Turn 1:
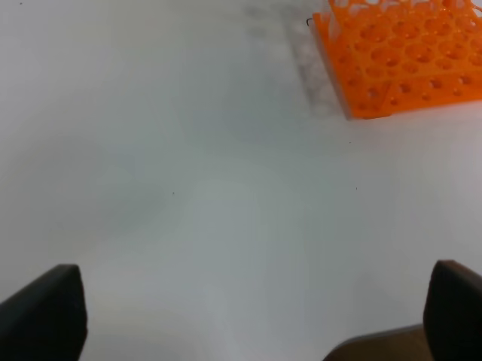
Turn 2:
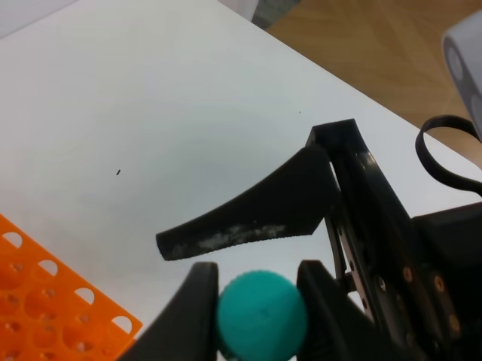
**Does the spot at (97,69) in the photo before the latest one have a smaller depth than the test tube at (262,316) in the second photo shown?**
No

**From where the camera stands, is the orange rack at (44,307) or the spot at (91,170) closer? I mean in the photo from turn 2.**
The orange rack at (44,307)

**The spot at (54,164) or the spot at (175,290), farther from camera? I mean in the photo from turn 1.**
The spot at (54,164)

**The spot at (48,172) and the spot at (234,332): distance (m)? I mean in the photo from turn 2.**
Approximately 0.385 meters

